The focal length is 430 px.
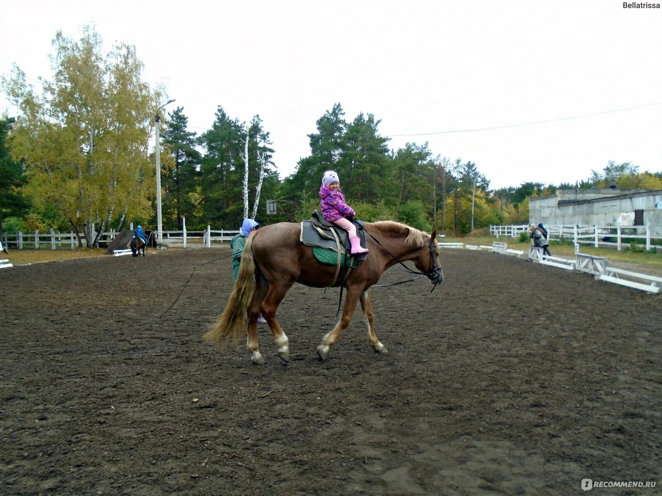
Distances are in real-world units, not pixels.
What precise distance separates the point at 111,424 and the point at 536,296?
875 cm

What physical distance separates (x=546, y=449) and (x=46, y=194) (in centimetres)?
3003

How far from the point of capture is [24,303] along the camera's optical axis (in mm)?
8797

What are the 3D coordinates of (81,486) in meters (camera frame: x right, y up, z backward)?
(-1.49, -1.42, -2.56)

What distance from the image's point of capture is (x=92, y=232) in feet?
98.2

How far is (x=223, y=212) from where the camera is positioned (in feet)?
153

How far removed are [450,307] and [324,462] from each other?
6.02 metres

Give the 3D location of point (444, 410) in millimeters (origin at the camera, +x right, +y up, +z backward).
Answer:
(975, -1392, -3693)

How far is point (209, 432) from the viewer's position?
10.8 feet

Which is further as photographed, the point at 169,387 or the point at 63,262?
the point at 63,262

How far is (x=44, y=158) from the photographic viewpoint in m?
26.5

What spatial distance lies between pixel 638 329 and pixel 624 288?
4.87 m

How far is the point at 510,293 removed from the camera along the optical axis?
9.98 m

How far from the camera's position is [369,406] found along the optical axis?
3775mm

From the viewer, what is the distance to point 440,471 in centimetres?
276

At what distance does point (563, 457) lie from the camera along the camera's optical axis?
2.92m

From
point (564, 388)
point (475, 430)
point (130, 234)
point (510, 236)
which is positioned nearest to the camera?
point (475, 430)

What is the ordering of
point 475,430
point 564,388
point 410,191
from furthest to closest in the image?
1. point 410,191
2. point 564,388
3. point 475,430

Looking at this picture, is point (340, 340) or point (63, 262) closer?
point (340, 340)

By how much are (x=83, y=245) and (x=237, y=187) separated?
628 inches

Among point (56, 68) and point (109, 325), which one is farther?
point (56, 68)

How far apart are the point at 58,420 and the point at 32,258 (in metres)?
22.2

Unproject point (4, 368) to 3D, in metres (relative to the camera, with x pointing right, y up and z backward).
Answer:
(-3.60, -1.32, -4.75)
